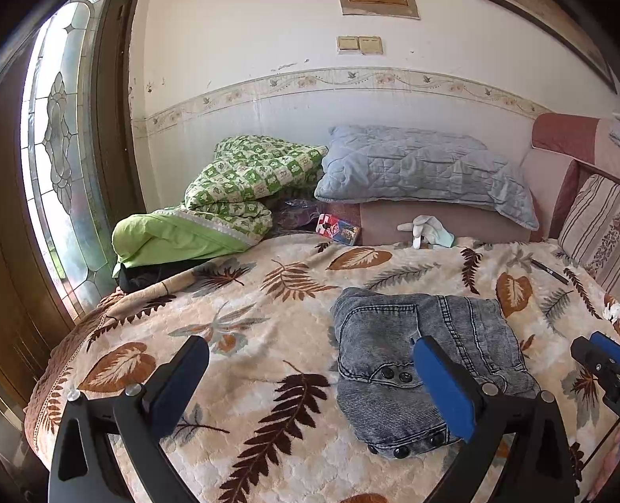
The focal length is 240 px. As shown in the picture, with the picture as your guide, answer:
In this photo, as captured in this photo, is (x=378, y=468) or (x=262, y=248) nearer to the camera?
(x=378, y=468)

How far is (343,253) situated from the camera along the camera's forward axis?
2.011 ft

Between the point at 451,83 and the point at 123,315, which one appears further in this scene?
the point at 451,83

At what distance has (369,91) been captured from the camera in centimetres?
75.5

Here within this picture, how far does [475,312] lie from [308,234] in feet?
1.514

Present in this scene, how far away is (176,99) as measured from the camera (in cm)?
82.2

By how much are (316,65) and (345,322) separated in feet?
3.036

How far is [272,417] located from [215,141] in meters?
1.009

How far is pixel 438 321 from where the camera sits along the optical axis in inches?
10.70

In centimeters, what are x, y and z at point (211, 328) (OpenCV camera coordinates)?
(-16.5, 12.7, 36.6)

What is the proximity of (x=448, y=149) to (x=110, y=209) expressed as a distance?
1221 mm

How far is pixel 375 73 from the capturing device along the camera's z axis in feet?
2.363

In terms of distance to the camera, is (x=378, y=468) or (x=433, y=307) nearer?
(x=378, y=468)

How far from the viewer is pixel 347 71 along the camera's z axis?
2.400 feet

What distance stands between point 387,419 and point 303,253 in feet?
1.499

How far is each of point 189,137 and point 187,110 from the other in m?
0.133

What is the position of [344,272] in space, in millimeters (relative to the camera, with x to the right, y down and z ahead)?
(74, 45, 513)

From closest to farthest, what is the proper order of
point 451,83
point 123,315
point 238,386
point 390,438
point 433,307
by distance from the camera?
point 390,438 → point 238,386 → point 433,307 → point 123,315 → point 451,83

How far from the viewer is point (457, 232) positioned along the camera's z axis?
617 millimetres

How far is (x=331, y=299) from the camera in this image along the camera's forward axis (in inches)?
16.78

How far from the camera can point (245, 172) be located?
62.5cm

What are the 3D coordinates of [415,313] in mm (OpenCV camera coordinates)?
(139, 80, 291)

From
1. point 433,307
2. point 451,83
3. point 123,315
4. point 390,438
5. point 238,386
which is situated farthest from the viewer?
point 451,83
